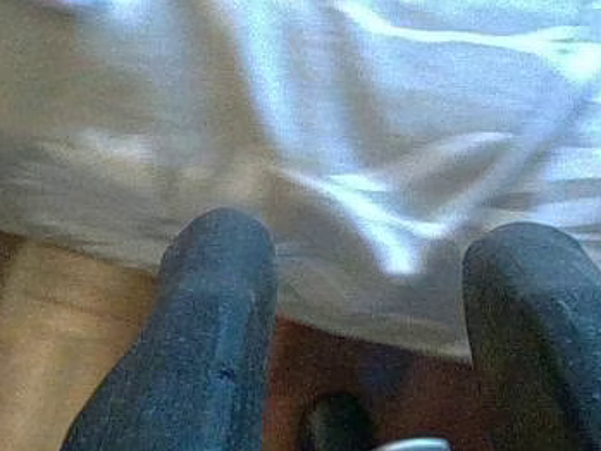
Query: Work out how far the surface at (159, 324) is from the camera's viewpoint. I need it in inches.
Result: 3 inches
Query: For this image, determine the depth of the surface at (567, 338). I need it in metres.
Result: 0.07 metres
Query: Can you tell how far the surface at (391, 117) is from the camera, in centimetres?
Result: 27 centimetres
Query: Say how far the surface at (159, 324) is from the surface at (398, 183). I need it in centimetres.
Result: 21 centimetres
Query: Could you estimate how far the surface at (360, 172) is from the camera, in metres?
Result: 0.28 metres
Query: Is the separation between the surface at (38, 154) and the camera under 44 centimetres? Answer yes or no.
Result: yes
